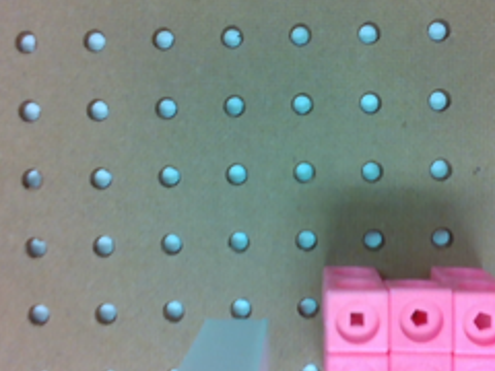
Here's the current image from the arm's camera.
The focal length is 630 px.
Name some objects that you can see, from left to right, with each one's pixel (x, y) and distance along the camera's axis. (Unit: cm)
- pink plastic block: [355, 308], 19.4 cm
- pink plastic block: [421, 320], 20.1 cm

